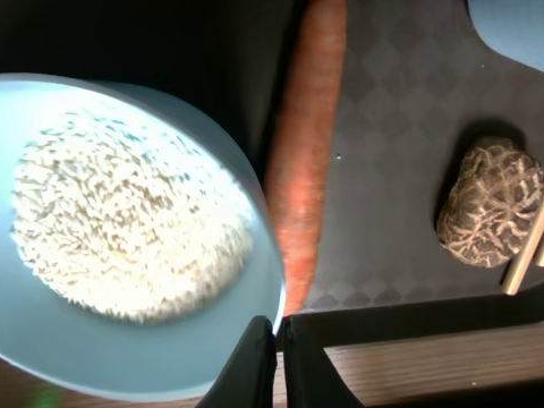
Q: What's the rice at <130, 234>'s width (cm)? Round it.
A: 9 cm
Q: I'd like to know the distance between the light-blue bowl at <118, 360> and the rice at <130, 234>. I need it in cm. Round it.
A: 5 cm
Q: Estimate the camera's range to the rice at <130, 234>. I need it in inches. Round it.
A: 5 in
